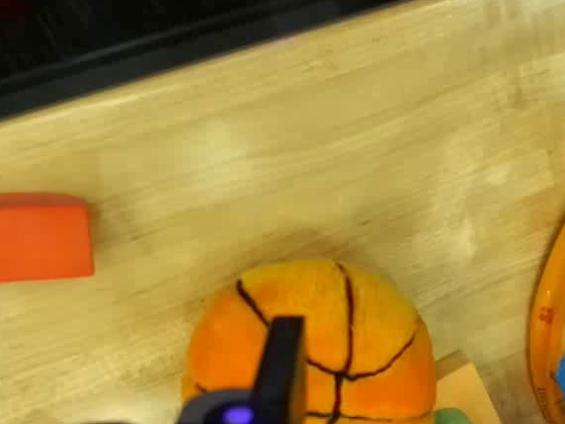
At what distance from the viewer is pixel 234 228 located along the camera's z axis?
1.378ft

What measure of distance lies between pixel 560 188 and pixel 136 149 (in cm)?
25.8

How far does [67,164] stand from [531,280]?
0.290 m

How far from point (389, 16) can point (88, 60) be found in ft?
3.290

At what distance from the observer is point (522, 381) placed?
476 mm

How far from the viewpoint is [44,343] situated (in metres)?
0.418

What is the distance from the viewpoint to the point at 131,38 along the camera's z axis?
132.3 centimetres

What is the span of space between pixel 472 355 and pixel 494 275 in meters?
0.057

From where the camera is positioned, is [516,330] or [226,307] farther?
[516,330]

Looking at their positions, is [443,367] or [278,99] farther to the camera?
[443,367]

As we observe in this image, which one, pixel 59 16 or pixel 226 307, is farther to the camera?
pixel 59 16

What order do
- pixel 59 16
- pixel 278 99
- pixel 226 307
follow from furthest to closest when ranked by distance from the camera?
pixel 59 16, pixel 278 99, pixel 226 307

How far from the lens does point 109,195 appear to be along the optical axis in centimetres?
40.4

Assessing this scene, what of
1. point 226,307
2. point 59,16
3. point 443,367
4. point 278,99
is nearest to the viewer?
point 226,307

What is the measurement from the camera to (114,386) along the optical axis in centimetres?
43.0

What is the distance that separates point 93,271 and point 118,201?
0.046 metres

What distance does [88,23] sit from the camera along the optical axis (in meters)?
1.308

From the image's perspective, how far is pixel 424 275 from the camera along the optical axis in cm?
44.6

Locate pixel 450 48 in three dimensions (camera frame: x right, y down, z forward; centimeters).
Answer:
(9.7, -9.4, 41.6)

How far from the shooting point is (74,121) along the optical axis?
39.3 cm

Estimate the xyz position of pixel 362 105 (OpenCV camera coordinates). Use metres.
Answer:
(0.046, -0.060, 0.415)

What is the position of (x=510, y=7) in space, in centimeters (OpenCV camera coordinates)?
(13.2, -11.8, 41.7)

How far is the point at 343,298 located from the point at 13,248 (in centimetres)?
16.1
